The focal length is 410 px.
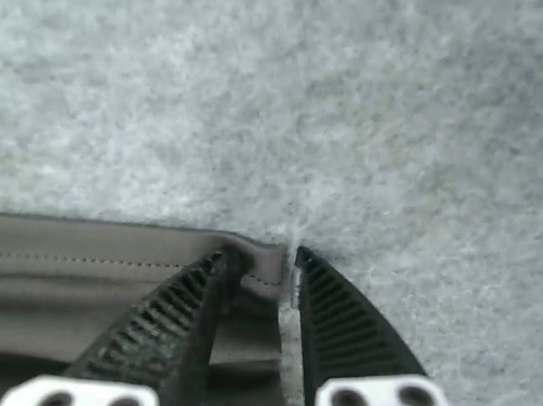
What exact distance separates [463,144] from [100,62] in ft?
0.34

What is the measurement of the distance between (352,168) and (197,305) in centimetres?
5.9

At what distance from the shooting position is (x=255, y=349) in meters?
0.15

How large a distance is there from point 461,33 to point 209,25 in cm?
6.3

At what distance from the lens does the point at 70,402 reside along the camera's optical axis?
0.243ft

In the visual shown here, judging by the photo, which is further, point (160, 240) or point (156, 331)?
point (160, 240)

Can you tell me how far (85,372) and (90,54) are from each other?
0.08m

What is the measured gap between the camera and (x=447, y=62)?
107 mm

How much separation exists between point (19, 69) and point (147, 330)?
0.08 metres

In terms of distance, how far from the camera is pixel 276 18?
105mm

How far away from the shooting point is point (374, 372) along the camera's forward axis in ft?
0.28

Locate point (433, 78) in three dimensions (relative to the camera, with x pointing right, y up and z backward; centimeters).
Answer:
(4.3, 3.3, -11.0)

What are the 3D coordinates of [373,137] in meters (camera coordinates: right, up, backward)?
(0.029, 0.019, -0.118)

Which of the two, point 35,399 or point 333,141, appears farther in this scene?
point 333,141

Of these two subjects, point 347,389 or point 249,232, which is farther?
point 249,232

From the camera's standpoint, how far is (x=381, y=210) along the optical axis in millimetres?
129

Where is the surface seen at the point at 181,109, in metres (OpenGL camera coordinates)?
(-0.025, 0.026, -0.117)

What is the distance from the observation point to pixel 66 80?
114 millimetres

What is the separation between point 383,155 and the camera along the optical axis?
12.0 centimetres

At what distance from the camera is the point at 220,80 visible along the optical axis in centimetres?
11.3

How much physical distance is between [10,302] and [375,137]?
5.38 inches
